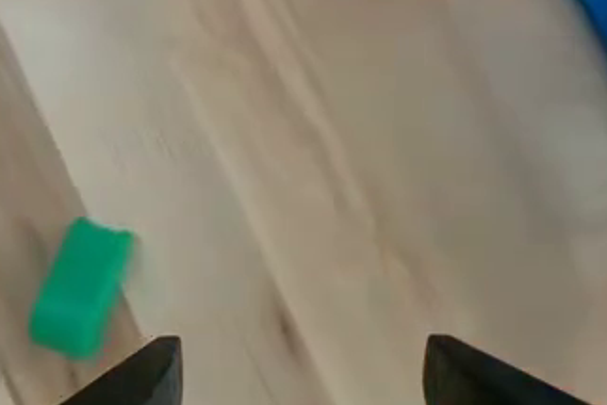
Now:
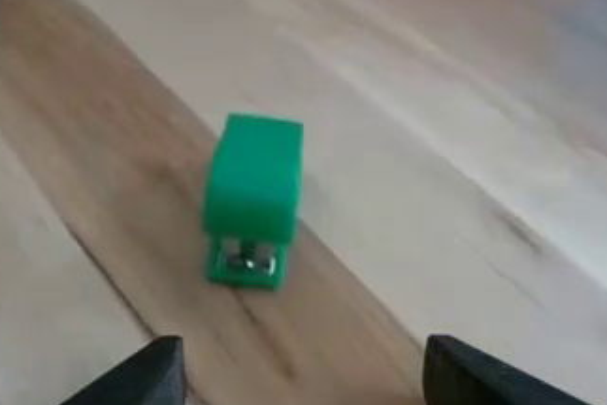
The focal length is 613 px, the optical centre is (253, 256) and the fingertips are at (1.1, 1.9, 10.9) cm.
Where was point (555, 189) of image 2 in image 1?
[342, 295]
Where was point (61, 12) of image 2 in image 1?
out of view
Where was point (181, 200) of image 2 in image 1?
[43, 264]
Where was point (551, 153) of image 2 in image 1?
[358, 254]
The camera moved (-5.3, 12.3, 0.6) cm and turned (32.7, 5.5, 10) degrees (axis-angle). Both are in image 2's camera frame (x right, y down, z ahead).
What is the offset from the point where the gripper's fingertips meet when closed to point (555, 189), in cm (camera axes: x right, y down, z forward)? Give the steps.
In image 1: (342, 295)
Lens distortion: small
Without the rotation = (342, 295) rotated by (-32.7, -5.5, -10) degrees = (337, 686)
Disparity in y = 686 - 189 = 497 px
Pixels from centre = 686 - 256 = 430 px
Depth = (focal length * move down - pixels from centre * move ahead) / disparity = (613 * 12.3 - 430 * 0.6) / 497 = (7539.9 - 258) / 497 = 7281.9 / 497 = 14.7 cm
Right of the camera = (x - centre x) * depth / focal length = (555 - 253) * 14.7 / 613 = 7.2 cm
Down from the camera = (y - centre y) * depth / focal length = (189 - 256) * 14.7 / 613 = -1.6 cm
Offset = (right, down, depth) - fingertips = (7.2, -1.6, 14.7) - (1.1, 1.9, 10.9) = (6.1, -3.5, 3.8) cm
Would closing now pinch that exact spot? no
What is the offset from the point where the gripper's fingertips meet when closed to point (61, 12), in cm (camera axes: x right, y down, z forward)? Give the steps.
In image 1: out of view, so can't triangulate
Depth by eye ≈ 18.0 cm
Right of the camera = (x - centre x) * depth / focal length = (61 - 253) * 18.0 / 613 = -5.6 cm
Down from the camera = (y - centre y) * depth / focal length = (12 - 256) * 18.0 / 613 = -7.2 cm
Offset = (right, down, depth) - fingertips = (-5.6, -7.2, 18.0) - (1.1, 1.9, 10.9) = (-6.7, -9.1, 7.1) cm
Would closing now pinch that exact spot? no
